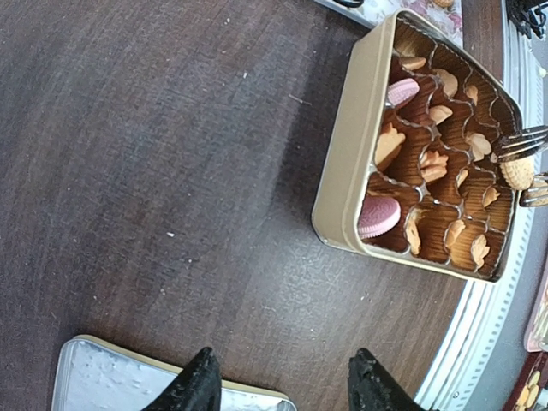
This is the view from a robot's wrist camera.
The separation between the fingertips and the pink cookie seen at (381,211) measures 12 cm.
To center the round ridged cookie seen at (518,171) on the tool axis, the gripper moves 19 cm to the right and 4 cm up.
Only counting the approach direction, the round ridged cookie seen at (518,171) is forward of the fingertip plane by 12 cm.
